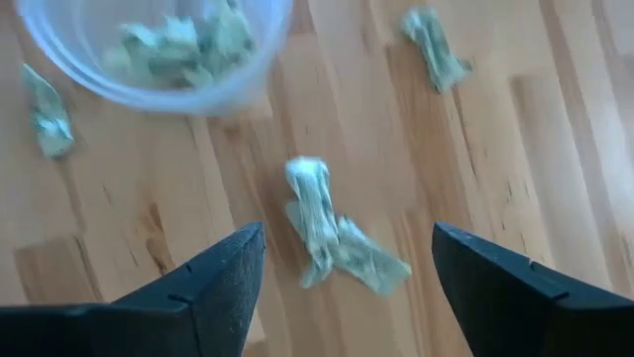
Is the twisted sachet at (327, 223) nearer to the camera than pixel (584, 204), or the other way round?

The twisted sachet at (327, 223).

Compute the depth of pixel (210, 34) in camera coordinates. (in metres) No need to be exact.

Roughly 0.21 metres.

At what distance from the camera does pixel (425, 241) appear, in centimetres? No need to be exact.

Roughly 23 centimetres.

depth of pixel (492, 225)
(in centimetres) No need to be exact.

Roughly 24 centimetres.

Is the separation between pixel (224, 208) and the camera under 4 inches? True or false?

False.

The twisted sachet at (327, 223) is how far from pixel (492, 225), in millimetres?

Roughly 127 millimetres.

